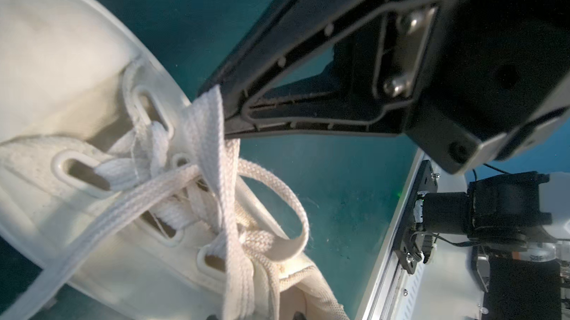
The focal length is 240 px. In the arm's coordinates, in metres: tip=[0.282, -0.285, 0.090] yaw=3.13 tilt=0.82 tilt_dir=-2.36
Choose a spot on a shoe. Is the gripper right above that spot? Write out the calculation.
Shoe: pixel (76, 147)
Going straight down, the gripper lands at: (249, 315)
Gap right in the picture ≈ -0.059 m
Gap up in the picture ≈ 0.062 m
Picture right, in the arm's axes = (cos(yaw), sin(yaw)) = (cos(3.13), sin(3.13)) = (-1.000, 0.012)
Picture up, in the arm's axes = (-sin(yaw), cos(yaw)) = (-0.012, -1.000)
Move = gap right × picture right + gap up × picture up = -0.059 × (-1.000, 0.012) + 0.062 × (-0.012, -1.000) = (0.058, -0.063) m
Target = tip + move = (0.282, -0.285) + (0.058, -0.063) = (0.340, -0.348) m
Distance to move = √(0.058² + (-0.063)²) = 0.086 m
Lined up (within 0.02 m)? 0.086 ≥ 0.02, so no
